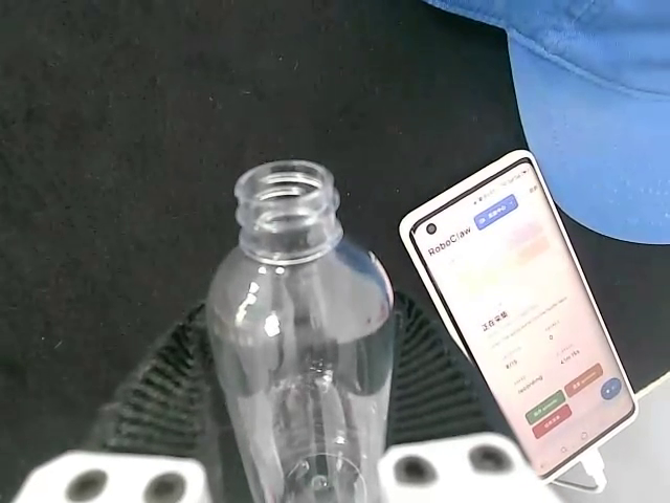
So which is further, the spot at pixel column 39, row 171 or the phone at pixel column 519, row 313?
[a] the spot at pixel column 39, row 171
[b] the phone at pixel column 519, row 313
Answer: b
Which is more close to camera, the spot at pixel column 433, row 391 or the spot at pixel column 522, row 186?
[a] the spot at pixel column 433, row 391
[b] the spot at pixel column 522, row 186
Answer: a
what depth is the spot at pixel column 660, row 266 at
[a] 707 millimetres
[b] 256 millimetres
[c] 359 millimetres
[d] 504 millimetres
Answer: b
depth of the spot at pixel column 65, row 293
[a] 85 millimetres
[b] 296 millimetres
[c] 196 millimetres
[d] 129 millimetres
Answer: c
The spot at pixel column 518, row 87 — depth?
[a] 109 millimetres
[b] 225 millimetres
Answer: b
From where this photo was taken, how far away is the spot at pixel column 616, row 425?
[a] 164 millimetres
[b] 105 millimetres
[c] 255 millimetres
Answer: c
